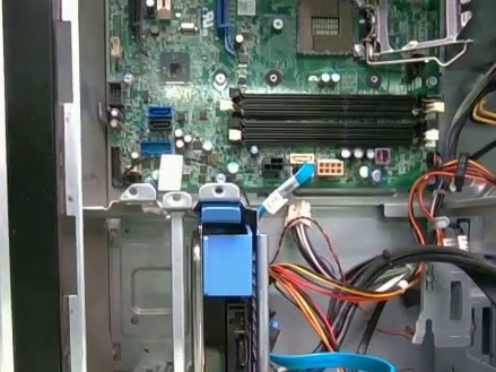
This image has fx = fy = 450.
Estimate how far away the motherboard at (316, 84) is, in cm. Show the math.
Actual size: about 24.7 cm
Endpoints: (107, 84), (437, 84)
Size in the image = 437 - 107 = 330 px
Depth = focal length * actual size / size in the image = 450 * 24.7 / 330 = 33.7 cm
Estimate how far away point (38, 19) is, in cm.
17.0
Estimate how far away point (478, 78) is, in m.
0.35
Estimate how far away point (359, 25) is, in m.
0.33
